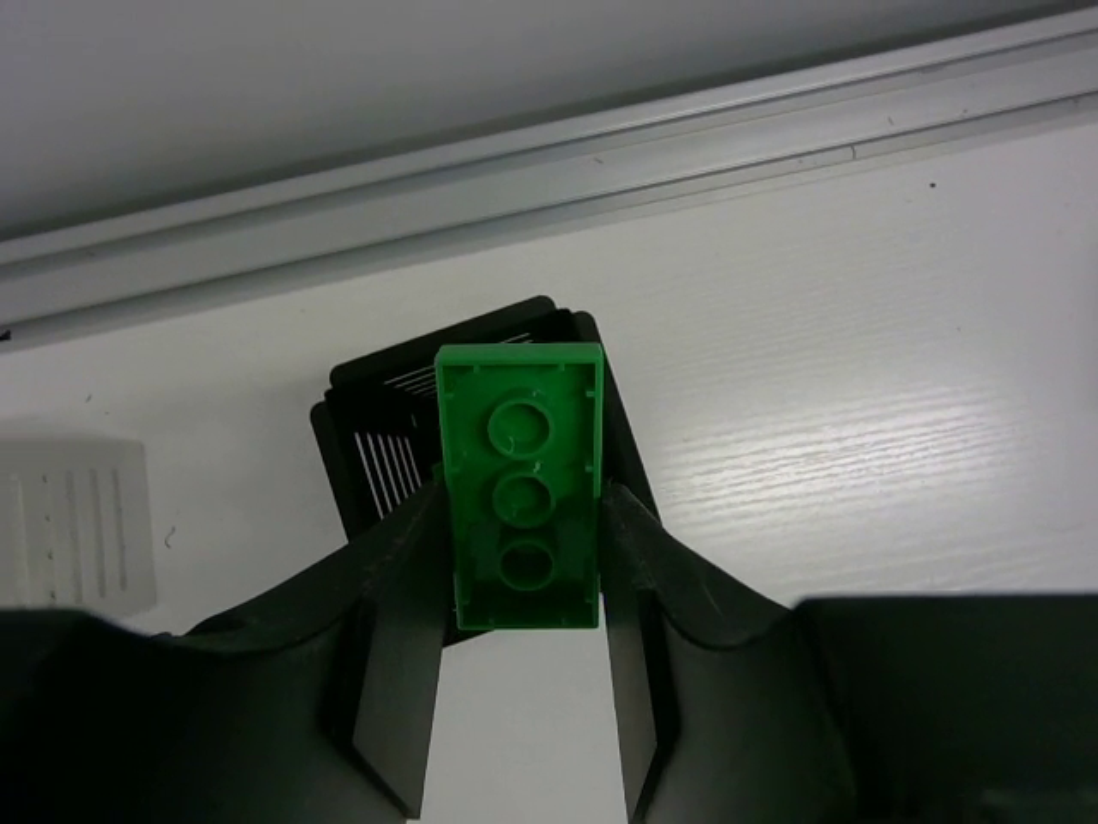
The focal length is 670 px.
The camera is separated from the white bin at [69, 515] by 25 cm.
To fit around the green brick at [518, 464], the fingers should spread 3 cm.
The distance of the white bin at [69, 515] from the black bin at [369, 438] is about 13 cm.
